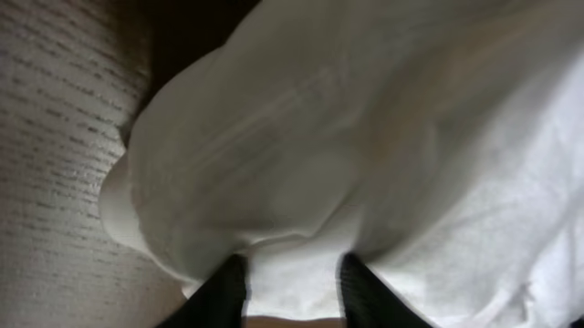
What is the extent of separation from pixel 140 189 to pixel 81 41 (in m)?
0.040

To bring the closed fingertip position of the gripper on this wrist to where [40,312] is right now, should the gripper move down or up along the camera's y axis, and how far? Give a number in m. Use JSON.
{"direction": "down", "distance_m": 0.022}

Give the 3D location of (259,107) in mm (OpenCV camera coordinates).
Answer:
(-9, -16, 81)

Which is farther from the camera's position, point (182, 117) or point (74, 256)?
point (74, 256)

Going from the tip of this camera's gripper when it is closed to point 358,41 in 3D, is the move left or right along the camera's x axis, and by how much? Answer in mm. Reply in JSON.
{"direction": "right", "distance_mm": 18}

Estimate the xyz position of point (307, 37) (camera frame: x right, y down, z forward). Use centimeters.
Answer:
(0.3, -3.3, 7.6)

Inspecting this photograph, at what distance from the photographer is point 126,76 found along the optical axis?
2.86 inches

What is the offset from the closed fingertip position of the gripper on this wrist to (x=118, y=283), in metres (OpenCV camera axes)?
(-0.067, 0.012, 0.018)

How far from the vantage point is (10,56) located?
0.064 metres

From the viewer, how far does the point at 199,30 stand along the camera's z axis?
0.072m

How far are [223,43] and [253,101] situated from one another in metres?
0.016

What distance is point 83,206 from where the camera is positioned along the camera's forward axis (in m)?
0.090

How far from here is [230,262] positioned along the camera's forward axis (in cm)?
8.4

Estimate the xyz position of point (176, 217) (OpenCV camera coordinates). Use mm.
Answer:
(-35, 16, 89)

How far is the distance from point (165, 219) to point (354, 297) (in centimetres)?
5.8

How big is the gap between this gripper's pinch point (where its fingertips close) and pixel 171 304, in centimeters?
7.1

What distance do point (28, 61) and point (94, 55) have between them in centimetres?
1.3

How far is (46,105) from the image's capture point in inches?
2.80

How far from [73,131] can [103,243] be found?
4.4 cm

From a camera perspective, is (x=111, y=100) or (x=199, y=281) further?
(x=199, y=281)

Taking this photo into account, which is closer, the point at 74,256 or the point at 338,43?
the point at 338,43

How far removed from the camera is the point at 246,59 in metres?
0.076

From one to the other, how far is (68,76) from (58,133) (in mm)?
16

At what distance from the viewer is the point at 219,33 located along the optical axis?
0.240 ft

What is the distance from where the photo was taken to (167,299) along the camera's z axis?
0.420 feet
